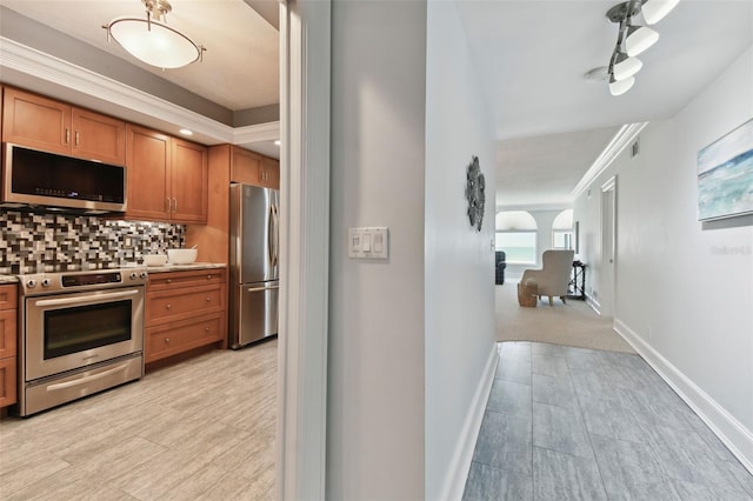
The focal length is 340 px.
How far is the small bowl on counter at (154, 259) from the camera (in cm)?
330.9
